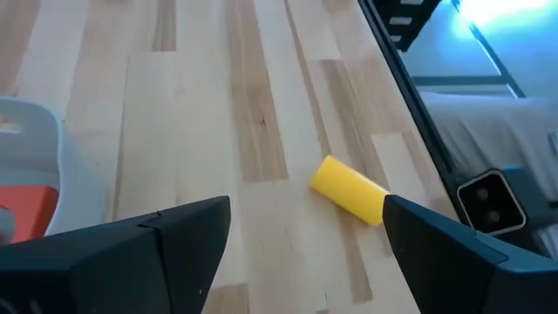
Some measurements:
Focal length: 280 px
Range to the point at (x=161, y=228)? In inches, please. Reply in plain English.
The camera sees the point at (x=161, y=228) at a depth of 2.5 inches.
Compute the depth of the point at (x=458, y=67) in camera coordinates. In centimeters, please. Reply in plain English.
Along the camera's viewing axis, the point at (x=458, y=67) is 154.6 centimeters out.
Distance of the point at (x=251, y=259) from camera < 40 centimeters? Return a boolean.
True
